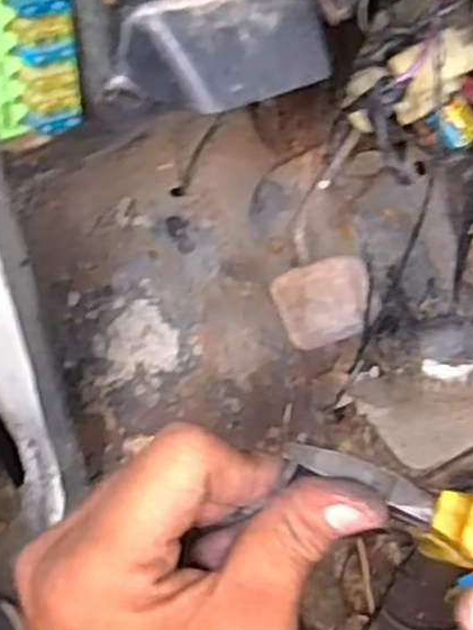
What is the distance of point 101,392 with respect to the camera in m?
0.601

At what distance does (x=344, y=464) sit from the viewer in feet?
0.852

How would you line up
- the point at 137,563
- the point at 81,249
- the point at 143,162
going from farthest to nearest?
the point at 143,162 → the point at 81,249 → the point at 137,563

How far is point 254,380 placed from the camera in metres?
0.636

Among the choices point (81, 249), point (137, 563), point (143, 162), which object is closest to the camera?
point (137, 563)

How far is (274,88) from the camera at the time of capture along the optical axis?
0.354 m

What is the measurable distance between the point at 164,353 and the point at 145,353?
0.046ft

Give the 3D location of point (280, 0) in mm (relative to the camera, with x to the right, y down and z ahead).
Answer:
(19, -130, 351)

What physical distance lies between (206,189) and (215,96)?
1.092 ft

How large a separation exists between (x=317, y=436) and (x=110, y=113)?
336mm

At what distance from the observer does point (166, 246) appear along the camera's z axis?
642 millimetres

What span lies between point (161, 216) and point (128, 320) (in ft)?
0.306

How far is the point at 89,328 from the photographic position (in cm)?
60.4

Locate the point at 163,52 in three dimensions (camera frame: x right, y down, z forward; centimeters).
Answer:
(-2.7, -10.3, 33.7)

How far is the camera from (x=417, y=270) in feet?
2.011

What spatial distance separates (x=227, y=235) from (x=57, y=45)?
326 mm

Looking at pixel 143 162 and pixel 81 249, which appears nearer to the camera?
pixel 81 249

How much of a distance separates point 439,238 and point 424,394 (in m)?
0.127

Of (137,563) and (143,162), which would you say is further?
(143,162)

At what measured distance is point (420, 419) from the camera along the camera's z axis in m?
0.633

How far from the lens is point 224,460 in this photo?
243 millimetres

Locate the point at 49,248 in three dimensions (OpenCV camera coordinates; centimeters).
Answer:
(-13.1, -4.7, 62.7)
